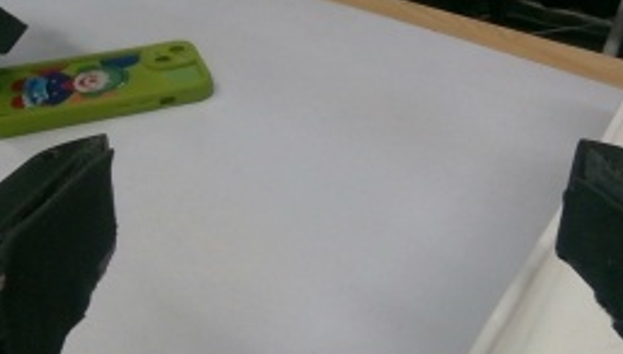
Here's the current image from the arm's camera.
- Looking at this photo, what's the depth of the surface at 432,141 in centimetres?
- 32.9 centimeters
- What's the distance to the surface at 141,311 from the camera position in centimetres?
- 22.7 centimeters
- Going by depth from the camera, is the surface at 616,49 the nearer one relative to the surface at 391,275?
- no
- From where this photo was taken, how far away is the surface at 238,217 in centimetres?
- 27.3 centimeters
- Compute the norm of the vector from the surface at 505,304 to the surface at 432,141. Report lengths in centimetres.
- 21.7 centimeters
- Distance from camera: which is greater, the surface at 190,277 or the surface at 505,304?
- the surface at 190,277
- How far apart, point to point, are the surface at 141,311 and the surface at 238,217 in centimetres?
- 6.9 centimeters
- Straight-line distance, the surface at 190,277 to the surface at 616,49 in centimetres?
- 166.8 centimeters
